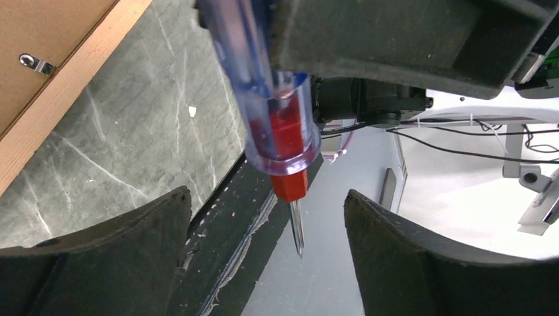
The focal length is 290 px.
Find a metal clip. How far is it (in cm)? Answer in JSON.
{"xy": [37, 65], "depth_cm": 16.3}
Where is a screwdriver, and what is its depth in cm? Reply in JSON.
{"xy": [270, 90], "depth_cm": 6.3}
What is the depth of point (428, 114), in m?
0.65
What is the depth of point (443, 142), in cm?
70.7
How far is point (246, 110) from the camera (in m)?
0.07
